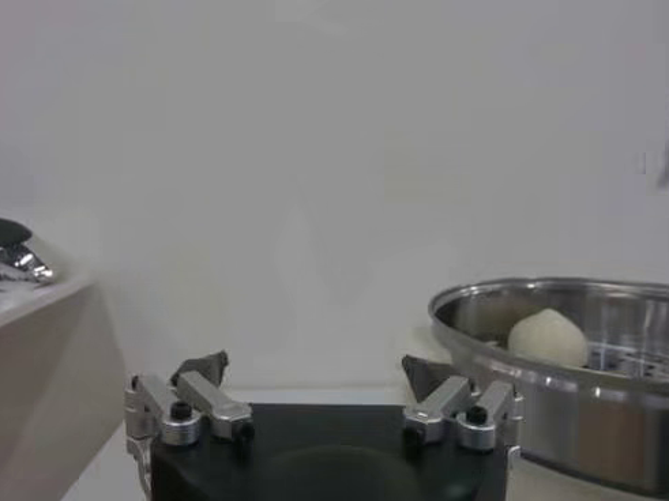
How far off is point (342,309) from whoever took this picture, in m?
0.742 metres
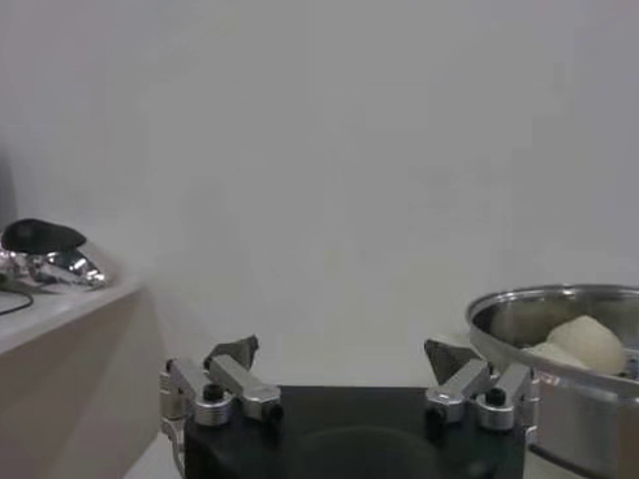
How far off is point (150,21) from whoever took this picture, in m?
0.714 metres
